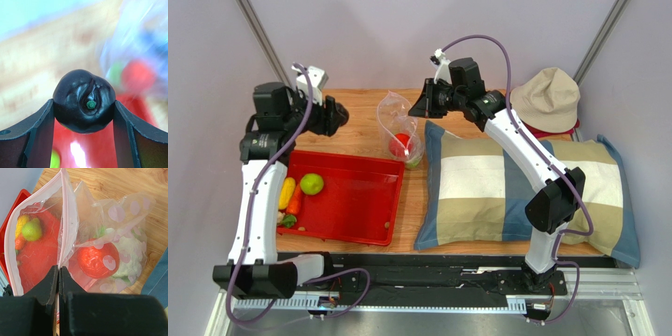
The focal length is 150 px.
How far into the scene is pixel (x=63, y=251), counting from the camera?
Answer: Around 13.2 centimetres.
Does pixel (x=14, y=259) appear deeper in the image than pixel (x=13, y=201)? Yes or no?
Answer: No.
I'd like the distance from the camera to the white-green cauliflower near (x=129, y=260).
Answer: Around 28.1 centimetres.
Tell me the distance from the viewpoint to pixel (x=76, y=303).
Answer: Around 3.4 centimetres.
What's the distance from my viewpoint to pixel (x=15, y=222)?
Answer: Around 16.7 centimetres.
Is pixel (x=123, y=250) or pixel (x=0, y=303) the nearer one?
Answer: Pixel (x=0, y=303).
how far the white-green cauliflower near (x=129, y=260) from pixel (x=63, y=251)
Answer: Around 17.9 centimetres.
